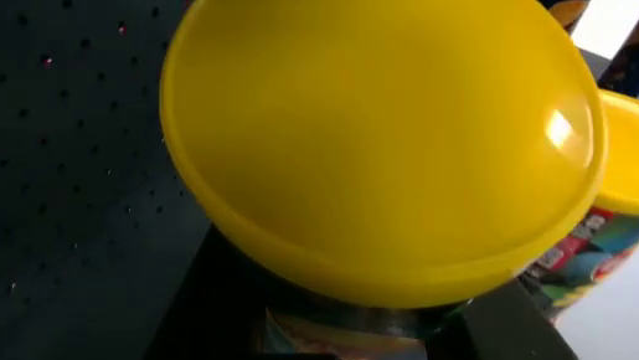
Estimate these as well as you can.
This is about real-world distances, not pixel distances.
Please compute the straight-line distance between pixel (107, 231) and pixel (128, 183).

~4.7 centimeters

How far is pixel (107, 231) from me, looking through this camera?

Pixel (107, 231) sits about 35.1 centimeters away.

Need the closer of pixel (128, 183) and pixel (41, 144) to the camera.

It looks like pixel (41, 144) is nearer.

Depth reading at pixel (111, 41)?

Roughly 28.8 centimeters.

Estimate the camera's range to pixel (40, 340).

Pixel (40, 340) sits about 31.4 centimeters away.

